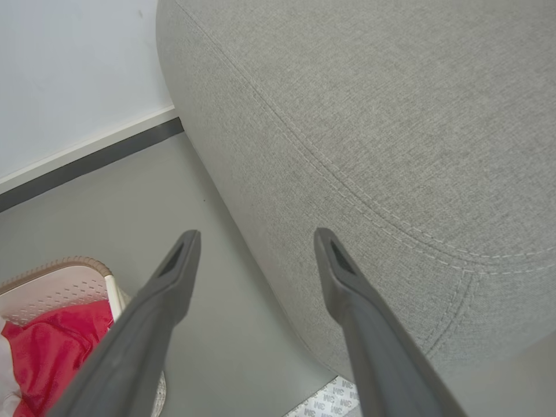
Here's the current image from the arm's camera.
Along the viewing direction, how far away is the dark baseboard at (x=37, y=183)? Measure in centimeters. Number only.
58.8
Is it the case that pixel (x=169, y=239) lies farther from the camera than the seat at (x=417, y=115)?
Yes.
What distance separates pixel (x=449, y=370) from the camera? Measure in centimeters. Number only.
16.8
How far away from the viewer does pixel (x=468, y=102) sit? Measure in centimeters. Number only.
16.1
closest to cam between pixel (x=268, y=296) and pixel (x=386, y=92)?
pixel (x=386, y=92)
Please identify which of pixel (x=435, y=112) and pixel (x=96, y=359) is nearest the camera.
pixel (x=96, y=359)
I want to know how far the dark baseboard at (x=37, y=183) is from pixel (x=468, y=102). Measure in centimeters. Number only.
75.9
